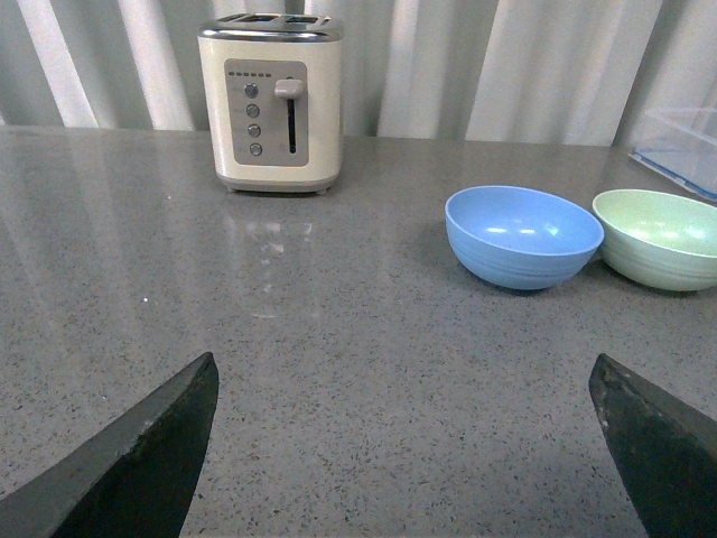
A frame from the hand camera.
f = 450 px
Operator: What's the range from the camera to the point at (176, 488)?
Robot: about 8.2 cm
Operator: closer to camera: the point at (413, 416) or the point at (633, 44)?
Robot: the point at (413, 416)
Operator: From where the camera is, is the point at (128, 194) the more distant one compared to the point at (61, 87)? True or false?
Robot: false
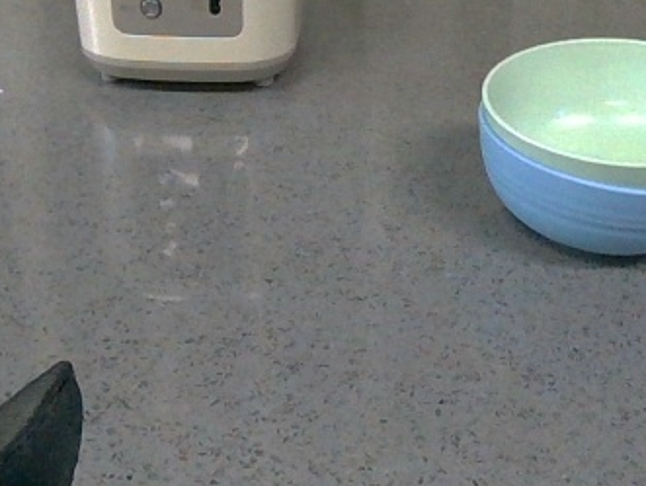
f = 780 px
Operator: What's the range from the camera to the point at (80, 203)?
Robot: about 41.4 cm
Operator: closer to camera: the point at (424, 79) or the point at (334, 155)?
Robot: the point at (334, 155)
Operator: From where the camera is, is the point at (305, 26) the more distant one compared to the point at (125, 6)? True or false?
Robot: true
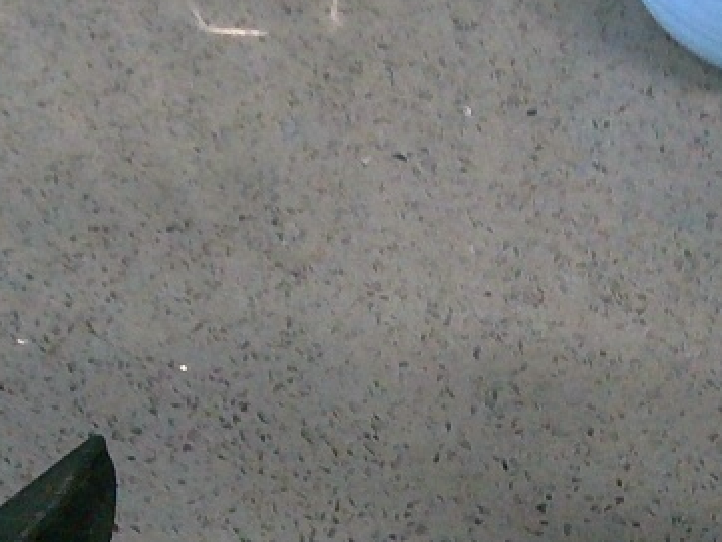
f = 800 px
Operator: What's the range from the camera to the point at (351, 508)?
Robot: about 21.7 cm
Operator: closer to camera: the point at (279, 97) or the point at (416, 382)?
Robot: the point at (416, 382)
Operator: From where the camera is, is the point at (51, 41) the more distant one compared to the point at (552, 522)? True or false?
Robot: true
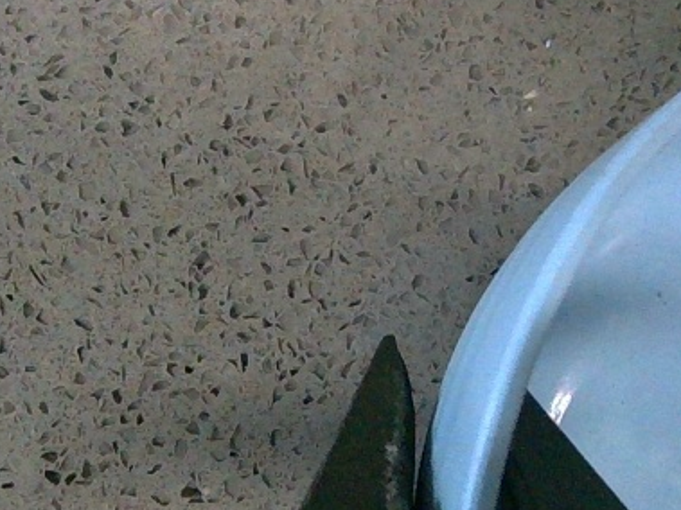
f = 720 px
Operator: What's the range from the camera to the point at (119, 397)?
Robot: about 12.4 cm
